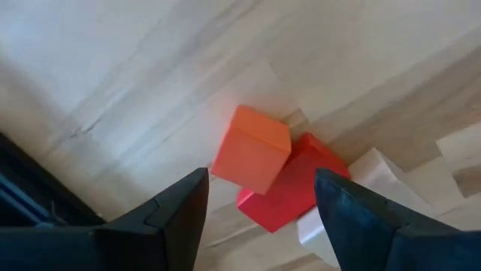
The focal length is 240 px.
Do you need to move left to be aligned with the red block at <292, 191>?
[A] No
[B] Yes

A

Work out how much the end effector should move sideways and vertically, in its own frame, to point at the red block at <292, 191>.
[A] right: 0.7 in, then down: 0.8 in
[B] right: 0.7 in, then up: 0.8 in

A

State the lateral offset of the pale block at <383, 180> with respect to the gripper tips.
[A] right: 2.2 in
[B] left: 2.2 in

A

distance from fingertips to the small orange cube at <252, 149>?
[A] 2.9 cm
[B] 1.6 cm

B

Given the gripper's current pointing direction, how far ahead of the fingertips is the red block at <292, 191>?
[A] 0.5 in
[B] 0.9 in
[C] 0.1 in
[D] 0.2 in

B

